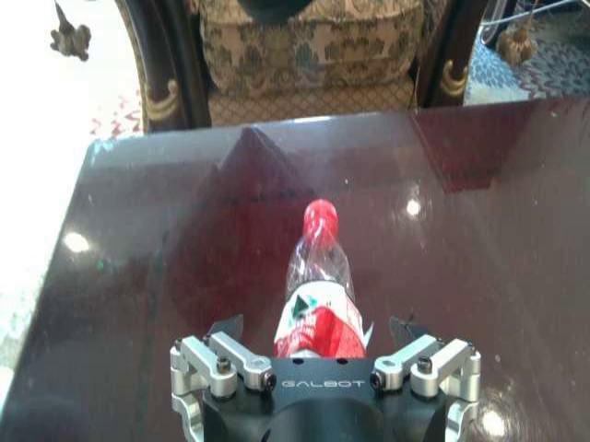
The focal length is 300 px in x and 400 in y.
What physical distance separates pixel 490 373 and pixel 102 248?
37.0cm

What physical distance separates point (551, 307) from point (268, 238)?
275 millimetres

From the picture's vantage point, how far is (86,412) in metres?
0.23

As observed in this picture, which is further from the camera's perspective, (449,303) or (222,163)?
(222,163)

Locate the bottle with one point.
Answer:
[318, 300]

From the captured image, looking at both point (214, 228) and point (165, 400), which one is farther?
point (214, 228)

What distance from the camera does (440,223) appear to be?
32.4 centimetres

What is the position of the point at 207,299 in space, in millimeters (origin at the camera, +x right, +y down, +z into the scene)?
(-84, 53, 280)

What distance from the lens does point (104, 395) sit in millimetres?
236

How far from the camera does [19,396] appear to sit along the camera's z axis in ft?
0.77

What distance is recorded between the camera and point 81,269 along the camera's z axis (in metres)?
0.29

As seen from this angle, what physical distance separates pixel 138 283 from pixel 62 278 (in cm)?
7.4

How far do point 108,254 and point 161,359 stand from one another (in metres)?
0.11

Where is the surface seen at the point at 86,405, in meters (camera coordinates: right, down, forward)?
(-0.166, 0.107, 0.232)

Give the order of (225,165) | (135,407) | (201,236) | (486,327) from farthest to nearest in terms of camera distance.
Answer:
(225,165)
(201,236)
(486,327)
(135,407)

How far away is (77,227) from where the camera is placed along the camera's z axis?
0.31 meters

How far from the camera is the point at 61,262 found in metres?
0.29

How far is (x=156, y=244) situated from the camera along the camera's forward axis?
1.001 ft
